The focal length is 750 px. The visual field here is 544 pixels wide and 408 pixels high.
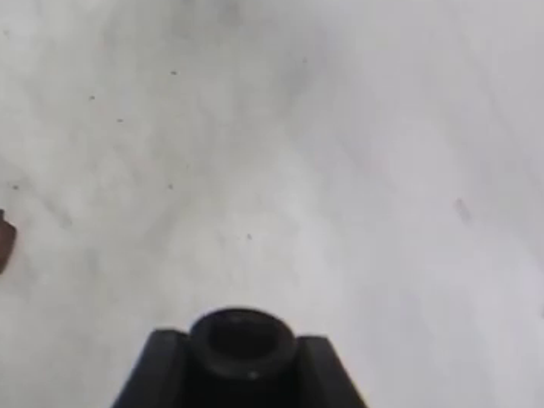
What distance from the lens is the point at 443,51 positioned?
40.6 centimetres

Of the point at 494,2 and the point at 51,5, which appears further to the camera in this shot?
the point at 494,2

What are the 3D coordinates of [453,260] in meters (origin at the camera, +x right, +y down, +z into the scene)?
(0.084, 0.026, 0.361)

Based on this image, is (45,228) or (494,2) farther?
(494,2)

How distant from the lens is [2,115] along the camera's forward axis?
278 mm

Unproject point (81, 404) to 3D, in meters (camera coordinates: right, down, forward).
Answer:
(-0.065, 0.069, 0.261)

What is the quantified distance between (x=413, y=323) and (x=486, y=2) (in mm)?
203

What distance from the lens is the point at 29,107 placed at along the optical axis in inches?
11.20

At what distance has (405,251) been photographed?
35.0cm

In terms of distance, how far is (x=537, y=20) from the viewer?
452mm

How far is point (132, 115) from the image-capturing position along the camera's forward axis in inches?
12.05

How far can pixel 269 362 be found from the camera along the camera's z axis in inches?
4.04

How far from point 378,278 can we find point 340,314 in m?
0.03

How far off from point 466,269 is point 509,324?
1.25 inches

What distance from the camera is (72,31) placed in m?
0.30

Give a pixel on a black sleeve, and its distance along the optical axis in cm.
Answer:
(240,365), 10.1 cm

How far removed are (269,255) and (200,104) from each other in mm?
71
